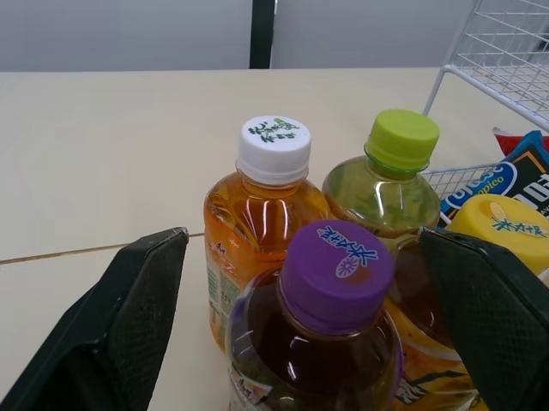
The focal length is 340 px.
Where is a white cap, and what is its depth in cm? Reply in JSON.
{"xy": [275, 141], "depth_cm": 13.0}
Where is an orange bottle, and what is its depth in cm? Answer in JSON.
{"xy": [256, 209], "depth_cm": 14.3}
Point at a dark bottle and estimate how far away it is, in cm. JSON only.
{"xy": [313, 344], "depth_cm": 8.7}
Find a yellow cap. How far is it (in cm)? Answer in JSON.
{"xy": [500, 220], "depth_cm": 10.7}
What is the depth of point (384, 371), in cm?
9.3
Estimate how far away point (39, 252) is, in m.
0.264
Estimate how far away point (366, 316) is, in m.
0.083
